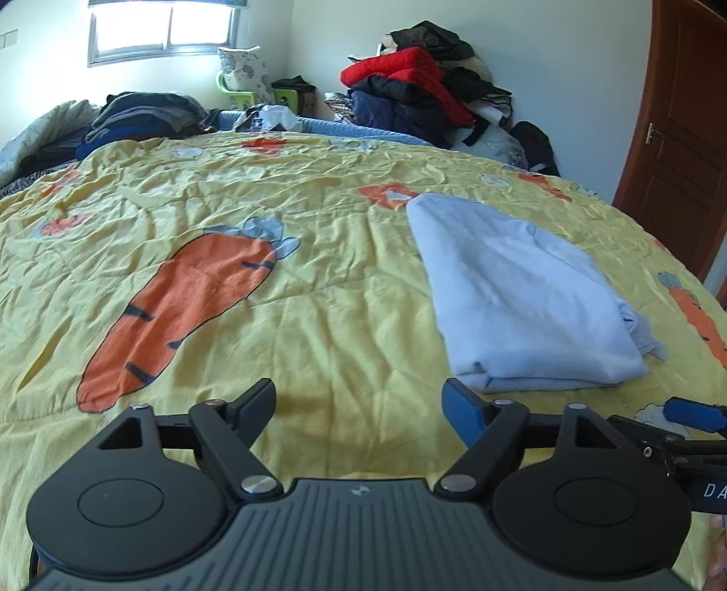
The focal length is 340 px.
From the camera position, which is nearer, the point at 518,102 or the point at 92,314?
the point at 92,314

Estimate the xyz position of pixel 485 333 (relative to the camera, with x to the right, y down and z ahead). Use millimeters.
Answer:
(67, 17, 173)

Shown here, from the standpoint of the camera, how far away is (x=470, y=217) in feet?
1.058

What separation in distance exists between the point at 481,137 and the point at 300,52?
1.710 m

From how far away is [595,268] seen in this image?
0.253 metres

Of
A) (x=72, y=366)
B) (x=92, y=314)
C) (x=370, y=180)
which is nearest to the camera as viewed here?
(x=72, y=366)

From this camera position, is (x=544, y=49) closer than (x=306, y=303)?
No

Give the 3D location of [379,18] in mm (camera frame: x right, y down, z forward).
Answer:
(138, -1942, 1720)

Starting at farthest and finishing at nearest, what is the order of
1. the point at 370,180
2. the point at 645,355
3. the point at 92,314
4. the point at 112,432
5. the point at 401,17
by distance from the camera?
the point at 401,17 > the point at 370,180 > the point at 645,355 > the point at 92,314 > the point at 112,432

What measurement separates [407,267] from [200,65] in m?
2.347

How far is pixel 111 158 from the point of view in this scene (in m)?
0.439

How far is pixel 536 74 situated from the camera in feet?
4.758

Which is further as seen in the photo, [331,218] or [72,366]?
[331,218]

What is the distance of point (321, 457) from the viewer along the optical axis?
139 millimetres

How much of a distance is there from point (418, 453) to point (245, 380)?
94 millimetres

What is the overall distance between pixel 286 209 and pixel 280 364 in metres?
0.206

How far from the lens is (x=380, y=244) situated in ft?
0.948

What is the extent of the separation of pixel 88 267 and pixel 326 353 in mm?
219

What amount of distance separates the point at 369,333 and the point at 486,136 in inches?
64.71

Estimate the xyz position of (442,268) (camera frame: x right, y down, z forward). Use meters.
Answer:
(0.056, -0.023, 0.225)

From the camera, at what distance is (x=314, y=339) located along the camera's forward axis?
19.5 centimetres

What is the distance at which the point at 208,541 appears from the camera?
0.140 ft

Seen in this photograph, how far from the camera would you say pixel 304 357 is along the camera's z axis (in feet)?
0.602
